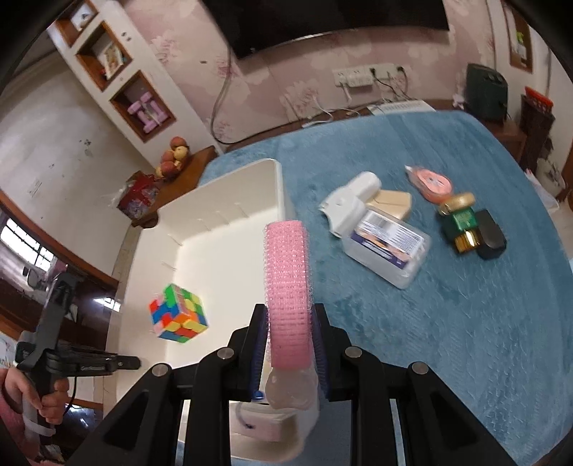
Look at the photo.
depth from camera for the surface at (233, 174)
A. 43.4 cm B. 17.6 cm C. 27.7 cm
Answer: C.
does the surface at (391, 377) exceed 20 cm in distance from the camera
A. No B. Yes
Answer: A.
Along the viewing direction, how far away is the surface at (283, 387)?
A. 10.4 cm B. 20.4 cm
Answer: A.
